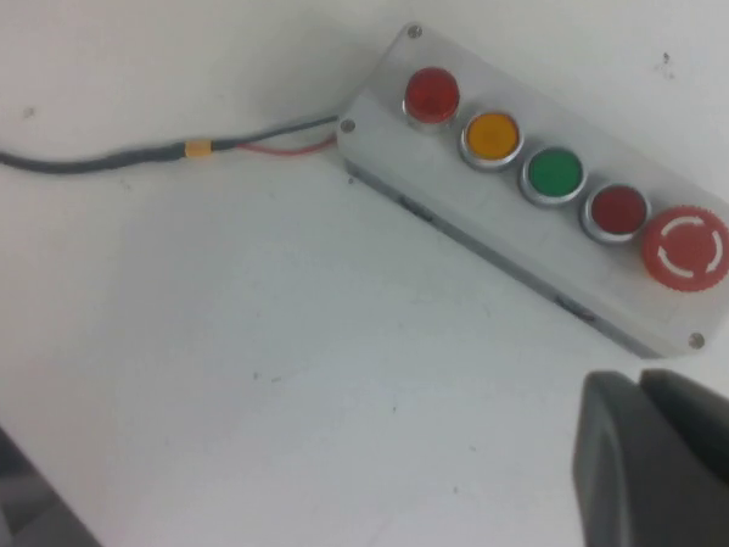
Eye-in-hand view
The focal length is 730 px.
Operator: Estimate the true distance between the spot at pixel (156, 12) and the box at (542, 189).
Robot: About 10.5 inches
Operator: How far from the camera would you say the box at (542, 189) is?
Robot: About 13.5 inches
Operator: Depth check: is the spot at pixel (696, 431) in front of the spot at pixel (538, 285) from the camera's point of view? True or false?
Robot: True
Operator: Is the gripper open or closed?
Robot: It looks closed
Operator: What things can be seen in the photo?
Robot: A grey control box with coloured buttons, a dark cable with a yellow-orange band, a thin red wire, a white surface and part of a dark gripper are in view.
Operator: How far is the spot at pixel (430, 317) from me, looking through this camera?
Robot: About 16.4 inches
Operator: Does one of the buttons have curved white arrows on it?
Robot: Yes, one of the red buttons has curved white arrows on it.
